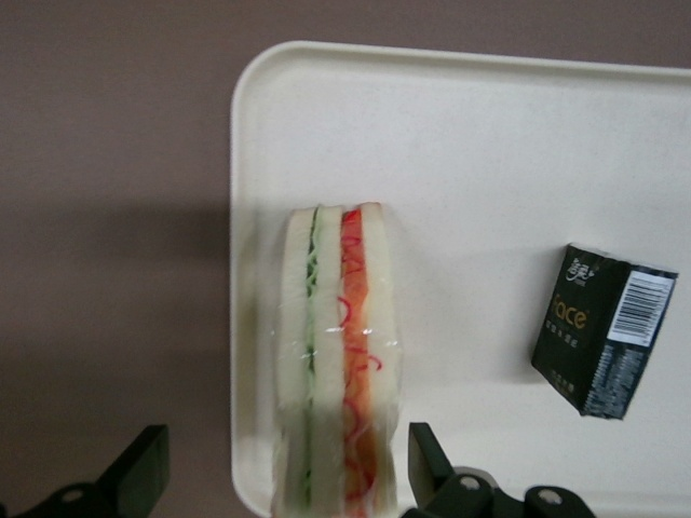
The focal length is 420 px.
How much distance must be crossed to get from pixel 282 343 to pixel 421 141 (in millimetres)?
129

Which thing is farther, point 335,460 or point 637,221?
point 637,221

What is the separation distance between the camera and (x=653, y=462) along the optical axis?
260 millimetres

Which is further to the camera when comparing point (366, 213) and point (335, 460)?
point (366, 213)

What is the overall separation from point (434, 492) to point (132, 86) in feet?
0.734

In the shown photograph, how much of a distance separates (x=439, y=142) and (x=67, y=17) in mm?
194

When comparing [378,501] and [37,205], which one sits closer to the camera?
[378,501]

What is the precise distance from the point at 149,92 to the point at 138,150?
3.0cm

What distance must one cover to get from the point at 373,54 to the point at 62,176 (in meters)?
0.173

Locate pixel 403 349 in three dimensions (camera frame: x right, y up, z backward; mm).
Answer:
(31, -49, -241)

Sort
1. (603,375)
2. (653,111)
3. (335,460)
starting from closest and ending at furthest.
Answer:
(335,460) → (603,375) → (653,111)

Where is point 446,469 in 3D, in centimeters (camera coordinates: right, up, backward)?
(2.7, -5.6, -11.4)

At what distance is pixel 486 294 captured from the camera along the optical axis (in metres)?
0.236

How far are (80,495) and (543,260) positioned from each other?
8.90 inches

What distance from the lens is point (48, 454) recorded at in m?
0.248

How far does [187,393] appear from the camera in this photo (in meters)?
0.243

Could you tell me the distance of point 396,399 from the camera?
0.155 metres

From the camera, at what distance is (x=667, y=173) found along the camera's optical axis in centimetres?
22.6

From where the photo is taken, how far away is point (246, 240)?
226mm

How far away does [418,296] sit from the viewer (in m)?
0.235

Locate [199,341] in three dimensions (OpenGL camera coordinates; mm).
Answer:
(-85, -44, -237)

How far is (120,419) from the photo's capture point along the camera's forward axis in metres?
0.245

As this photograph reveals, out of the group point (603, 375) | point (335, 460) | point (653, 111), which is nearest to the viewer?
point (335, 460)
